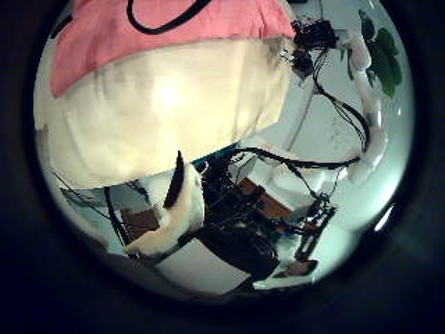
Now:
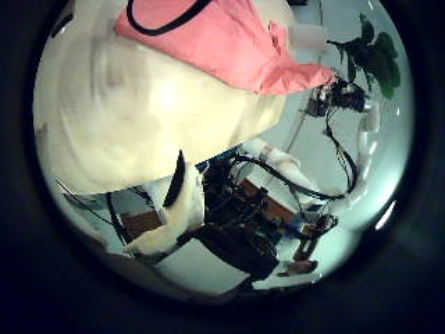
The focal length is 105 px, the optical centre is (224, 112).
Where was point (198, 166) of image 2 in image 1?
[196, 165]
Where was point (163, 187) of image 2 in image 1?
[161, 184]
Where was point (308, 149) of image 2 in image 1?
[307, 148]
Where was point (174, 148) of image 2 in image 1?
[173, 143]
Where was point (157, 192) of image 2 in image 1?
[156, 187]
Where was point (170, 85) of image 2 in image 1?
[169, 82]
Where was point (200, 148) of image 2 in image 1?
[199, 144]
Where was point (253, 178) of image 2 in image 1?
[253, 177]
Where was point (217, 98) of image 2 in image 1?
[215, 95]
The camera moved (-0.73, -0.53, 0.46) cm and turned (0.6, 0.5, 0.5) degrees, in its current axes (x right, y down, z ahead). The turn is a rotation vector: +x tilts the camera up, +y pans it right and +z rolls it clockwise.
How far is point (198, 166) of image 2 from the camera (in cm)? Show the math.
In image 1: (196, 165)
Lens distortion: small
With the camera's turn undone = (196, 165) rotated by (-0.6, -0.5, -0.5) degrees = (195, 167)
Parallax in x = 195 - 198 = -3 px, too small to triangulate
Depth ~ 39.8 cm
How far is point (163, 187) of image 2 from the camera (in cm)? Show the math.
In image 1: (161, 184)
Lens distortion: too large to triangulate
Depth ~ 21.9 cm
